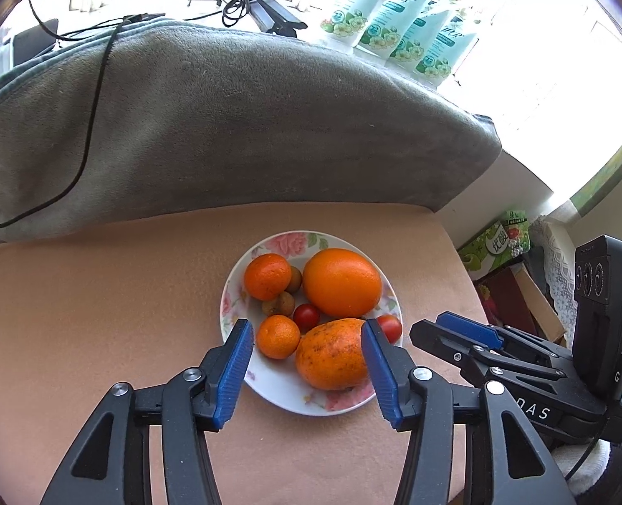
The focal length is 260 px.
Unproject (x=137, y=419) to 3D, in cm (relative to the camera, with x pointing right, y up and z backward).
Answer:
(-5.5, -5.3, -5.5)

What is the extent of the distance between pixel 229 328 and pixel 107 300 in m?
0.126

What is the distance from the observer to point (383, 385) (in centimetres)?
7.9

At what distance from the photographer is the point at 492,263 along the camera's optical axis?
0.623 metres

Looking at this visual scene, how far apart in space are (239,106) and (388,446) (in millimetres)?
326

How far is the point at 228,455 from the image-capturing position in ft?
0.505

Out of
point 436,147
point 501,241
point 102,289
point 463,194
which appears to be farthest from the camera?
point 501,241

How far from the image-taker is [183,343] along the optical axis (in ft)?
0.634

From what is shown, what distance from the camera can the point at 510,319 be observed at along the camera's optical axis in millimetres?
585

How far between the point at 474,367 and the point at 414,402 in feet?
0.218

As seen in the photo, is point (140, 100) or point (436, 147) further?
point (436, 147)

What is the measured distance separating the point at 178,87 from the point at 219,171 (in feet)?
0.282

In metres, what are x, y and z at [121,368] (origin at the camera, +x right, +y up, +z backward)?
(-0.162, -0.098, -0.158)

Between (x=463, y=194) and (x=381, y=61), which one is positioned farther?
(x=463, y=194)

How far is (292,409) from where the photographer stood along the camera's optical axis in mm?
170

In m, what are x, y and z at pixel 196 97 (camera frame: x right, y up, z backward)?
(-0.076, 0.104, -0.137)

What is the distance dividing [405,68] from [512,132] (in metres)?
1.540

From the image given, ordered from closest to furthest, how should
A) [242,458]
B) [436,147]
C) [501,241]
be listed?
[242,458] → [436,147] → [501,241]

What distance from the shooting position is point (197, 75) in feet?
0.415

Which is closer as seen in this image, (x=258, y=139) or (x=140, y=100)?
(x=140, y=100)

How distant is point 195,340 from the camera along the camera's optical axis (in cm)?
19.8

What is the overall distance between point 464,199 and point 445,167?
19.4 cm

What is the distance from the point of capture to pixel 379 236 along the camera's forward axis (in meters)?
0.334
